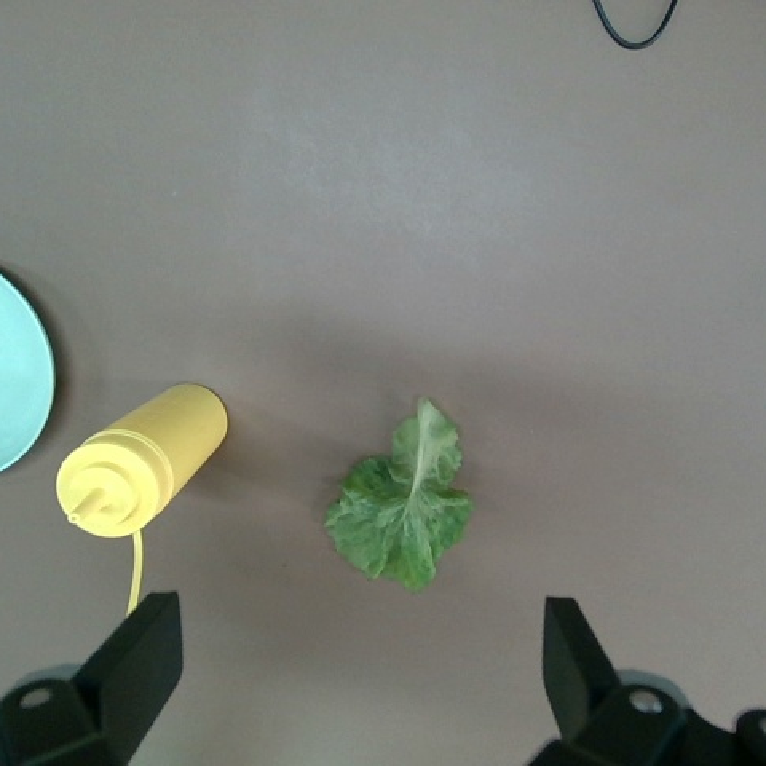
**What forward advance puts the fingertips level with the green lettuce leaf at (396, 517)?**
About 35.6 centimeters, forward only.

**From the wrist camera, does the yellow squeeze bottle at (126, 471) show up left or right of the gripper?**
From what I can see, left.

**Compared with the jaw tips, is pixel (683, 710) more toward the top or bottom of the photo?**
Pixel (683, 710) is nearer the bottom of the photo than the jaw tips.

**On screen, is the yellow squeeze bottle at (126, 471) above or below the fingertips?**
In the image, the yellow squeeze bottle at (126, 471) is above the fingertips.

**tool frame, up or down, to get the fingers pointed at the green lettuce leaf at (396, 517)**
You'd move down.

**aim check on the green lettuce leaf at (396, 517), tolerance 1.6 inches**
no

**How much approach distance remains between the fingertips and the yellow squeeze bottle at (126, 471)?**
The yellow squeeze bottle at (126, 471): 20.4 centimeters.

